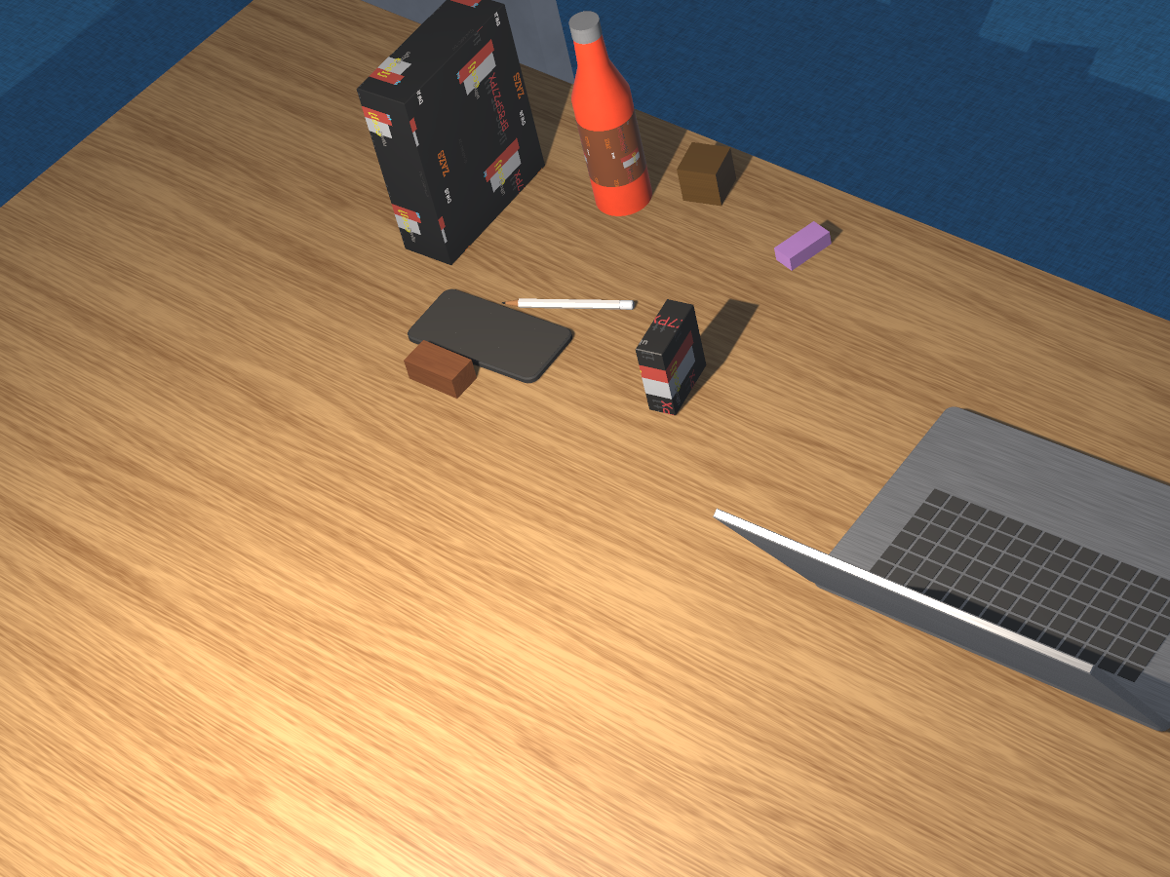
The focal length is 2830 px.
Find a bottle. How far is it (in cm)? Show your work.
Location: (607, 124)
Edge pixels: (576, 119), (632, 107)
Size in the image = sqrt((632 - 576)**2 + (119 - 107)**2) = 57 px
Physical size ~ 5.7 cm
Distance from the camera = focal length * physical size / size in the image = 2830 * 5.7 / 57 = 283.0 cm
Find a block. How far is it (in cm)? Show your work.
Location: (706, 173)
Edge pixels: (702, 203), (710, 144)
Size in the image = sqrt((710 - 702)**2 + (203 - 144)**2) = 60 px
Physical size ~ 6.0 cm
Distance from the camera = focal length * physical size / size in the image = 2830 * 6.0 / 60 = 283.0 cm
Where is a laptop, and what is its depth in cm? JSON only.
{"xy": [1014, 560], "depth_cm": 248.1}
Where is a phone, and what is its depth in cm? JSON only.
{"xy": [491, 335], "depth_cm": 280.8}
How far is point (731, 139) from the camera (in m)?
3.908
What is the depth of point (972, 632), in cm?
226.8
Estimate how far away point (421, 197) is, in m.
2.847
